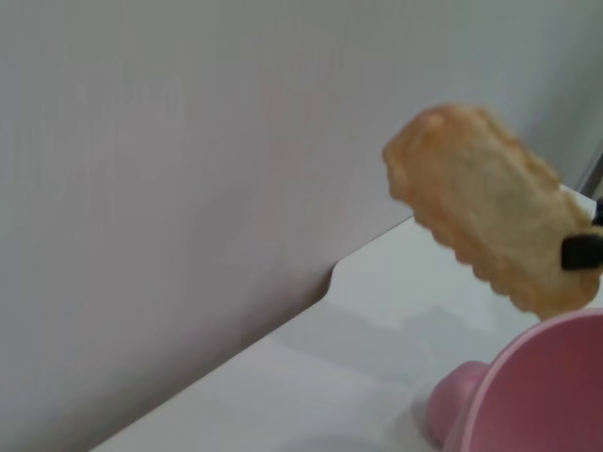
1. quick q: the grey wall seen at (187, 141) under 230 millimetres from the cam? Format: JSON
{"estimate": false}
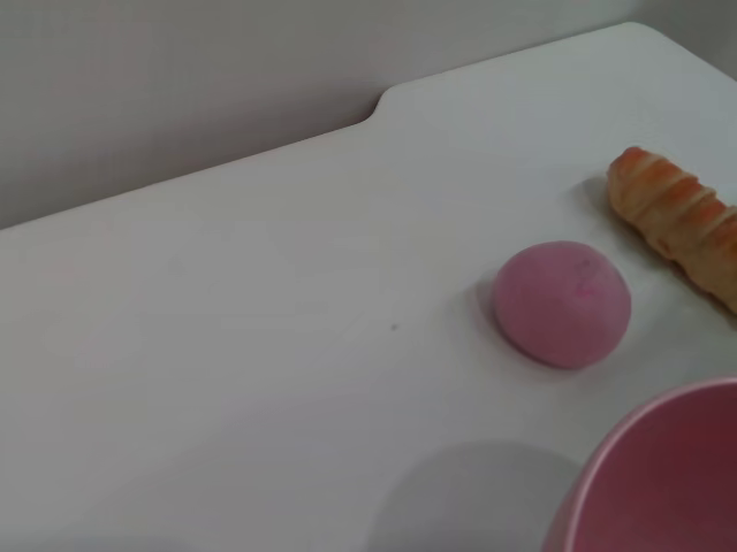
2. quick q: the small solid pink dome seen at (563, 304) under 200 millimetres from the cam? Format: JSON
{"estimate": false}
